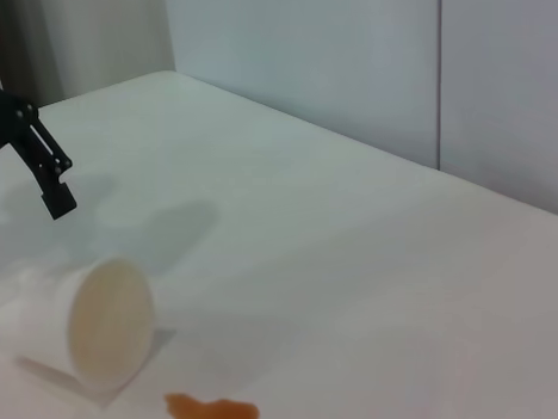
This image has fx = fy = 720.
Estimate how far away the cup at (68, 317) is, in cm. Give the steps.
True span ≈ 5.8 cm
Edge pixels: (64, 271), (75, 380)
Apparent span = √((75 − 64)² + (380 − 271)²) = 110 px
Distance = focal length × true span / apparent span = 720 × 5.8 / 110 = 38.0 cm
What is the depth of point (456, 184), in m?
0.58
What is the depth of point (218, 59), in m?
0.87
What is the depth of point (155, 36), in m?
1.23
